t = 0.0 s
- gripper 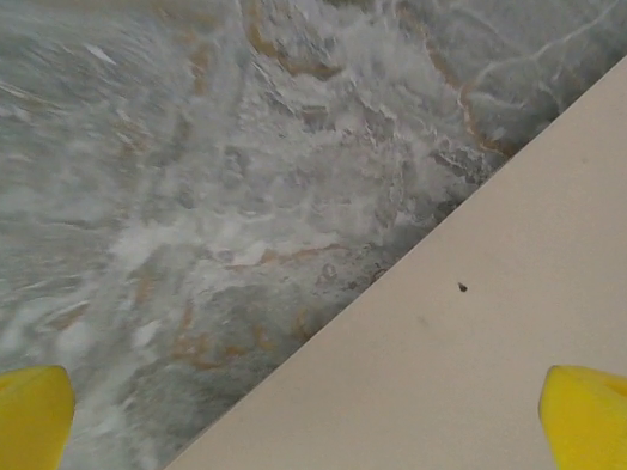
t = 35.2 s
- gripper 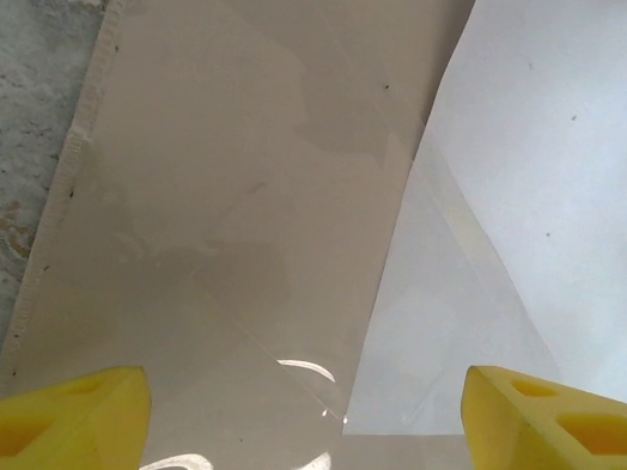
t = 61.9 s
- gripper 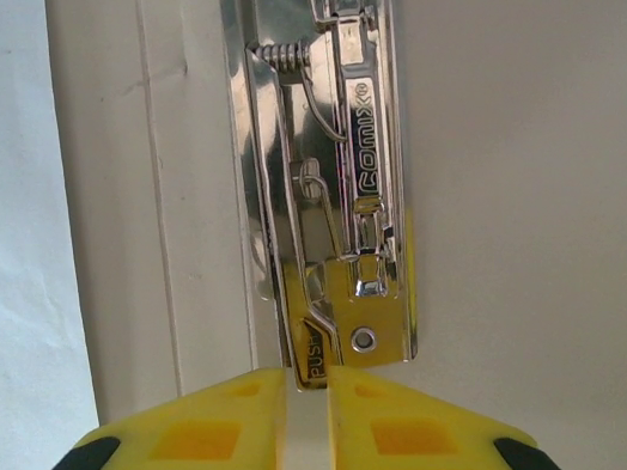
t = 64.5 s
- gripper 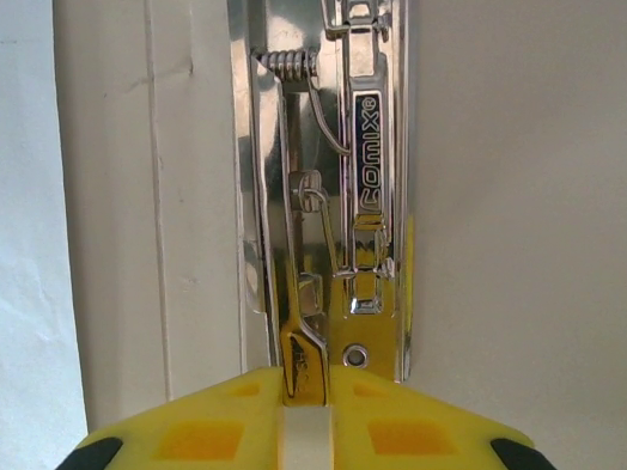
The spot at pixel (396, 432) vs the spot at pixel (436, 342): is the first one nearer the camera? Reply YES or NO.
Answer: YES
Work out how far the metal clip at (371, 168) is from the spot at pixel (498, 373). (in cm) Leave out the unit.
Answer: 5.4
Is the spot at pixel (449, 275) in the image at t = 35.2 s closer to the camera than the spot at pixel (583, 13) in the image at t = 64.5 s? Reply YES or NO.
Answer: NO
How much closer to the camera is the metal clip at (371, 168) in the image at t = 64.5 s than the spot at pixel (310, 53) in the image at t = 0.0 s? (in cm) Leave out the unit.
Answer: 10.5
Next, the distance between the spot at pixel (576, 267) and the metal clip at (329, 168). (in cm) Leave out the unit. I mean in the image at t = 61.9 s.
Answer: 6.0
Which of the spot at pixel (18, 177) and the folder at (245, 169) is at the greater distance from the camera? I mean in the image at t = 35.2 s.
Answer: folder at (245, 169)
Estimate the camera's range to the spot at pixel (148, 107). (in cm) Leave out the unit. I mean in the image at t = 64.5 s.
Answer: 10.2
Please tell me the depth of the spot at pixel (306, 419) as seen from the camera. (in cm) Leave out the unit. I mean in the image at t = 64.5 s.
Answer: 11.1
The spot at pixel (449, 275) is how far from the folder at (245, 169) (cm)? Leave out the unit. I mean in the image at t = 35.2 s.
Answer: 7.9
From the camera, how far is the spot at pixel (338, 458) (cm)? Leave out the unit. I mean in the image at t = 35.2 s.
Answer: 14.7
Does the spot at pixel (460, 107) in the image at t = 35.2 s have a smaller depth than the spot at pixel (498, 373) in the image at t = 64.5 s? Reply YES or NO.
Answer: NO
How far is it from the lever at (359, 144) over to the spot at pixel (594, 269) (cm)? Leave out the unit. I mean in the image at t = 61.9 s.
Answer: 6.1
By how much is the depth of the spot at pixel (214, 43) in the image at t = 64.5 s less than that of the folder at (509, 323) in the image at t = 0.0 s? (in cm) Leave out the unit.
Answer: 8.2
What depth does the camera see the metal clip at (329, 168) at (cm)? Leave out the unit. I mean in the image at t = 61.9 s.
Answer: 9.9
